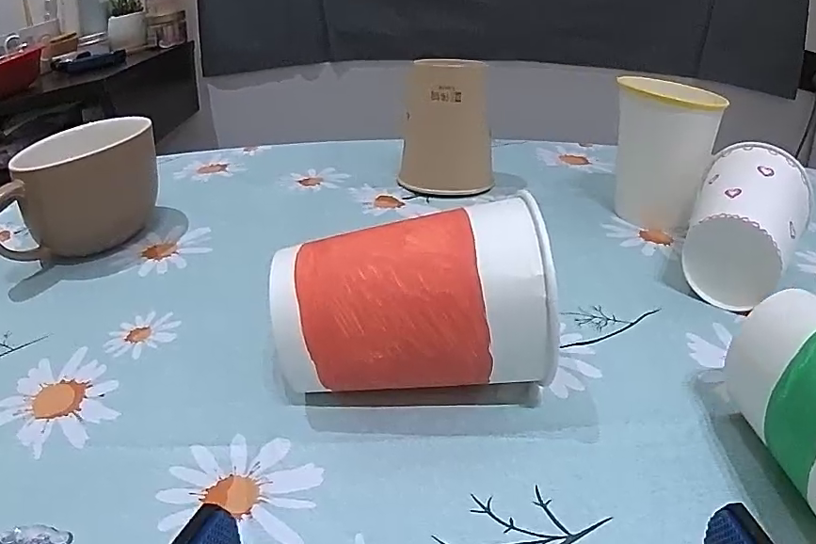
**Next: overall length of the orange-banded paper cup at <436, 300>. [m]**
0.09 m or so.

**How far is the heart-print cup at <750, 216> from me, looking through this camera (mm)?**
Close to 248 mm.

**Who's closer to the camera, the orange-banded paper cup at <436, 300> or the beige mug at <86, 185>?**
The orange-banded paper cup sits closer.

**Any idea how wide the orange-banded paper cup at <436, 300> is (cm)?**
About 6 cm.

